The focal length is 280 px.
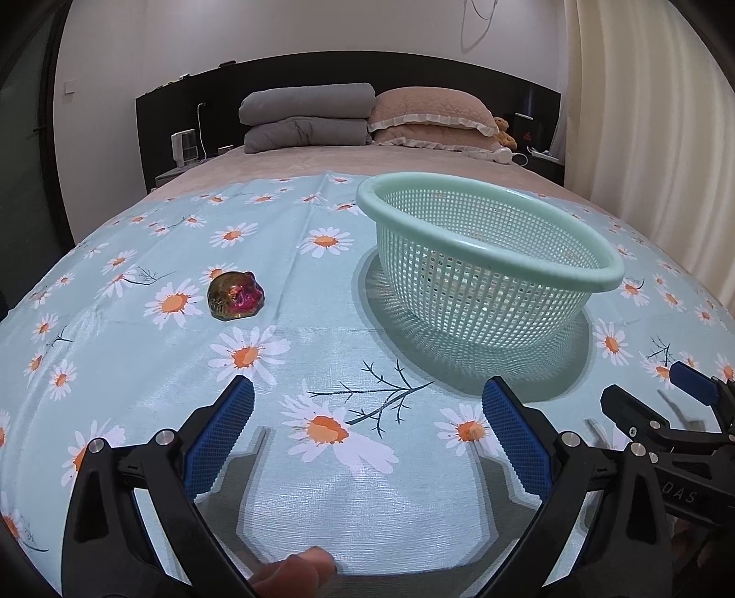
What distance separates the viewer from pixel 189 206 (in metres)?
0.438

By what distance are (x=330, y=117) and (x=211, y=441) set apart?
1357mm

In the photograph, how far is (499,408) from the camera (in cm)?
9.1

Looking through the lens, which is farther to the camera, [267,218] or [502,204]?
[267,218]

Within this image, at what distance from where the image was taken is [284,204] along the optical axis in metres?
0.387

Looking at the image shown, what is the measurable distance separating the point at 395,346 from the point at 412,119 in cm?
131.4

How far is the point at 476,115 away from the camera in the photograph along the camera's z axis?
109.8 centimetres

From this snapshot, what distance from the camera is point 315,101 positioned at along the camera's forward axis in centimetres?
103.4

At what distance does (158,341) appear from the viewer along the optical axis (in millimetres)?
167

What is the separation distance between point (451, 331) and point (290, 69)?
5.852ft

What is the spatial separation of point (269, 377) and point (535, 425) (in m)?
0.139

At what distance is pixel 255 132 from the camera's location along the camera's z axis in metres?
1.086

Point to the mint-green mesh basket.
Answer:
[611, 272]

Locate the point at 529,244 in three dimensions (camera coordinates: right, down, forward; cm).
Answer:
(16.6, -5.5, 25.2)

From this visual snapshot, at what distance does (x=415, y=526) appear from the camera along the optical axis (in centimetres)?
8.9

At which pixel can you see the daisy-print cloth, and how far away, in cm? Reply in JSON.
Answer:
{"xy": [322, 350], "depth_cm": 17.3}

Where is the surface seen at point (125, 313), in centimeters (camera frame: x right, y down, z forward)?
(-21.5, 1.3, 18.4)

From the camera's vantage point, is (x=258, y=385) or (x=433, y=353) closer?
(x=258, y=385)

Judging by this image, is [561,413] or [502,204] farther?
[502,204]
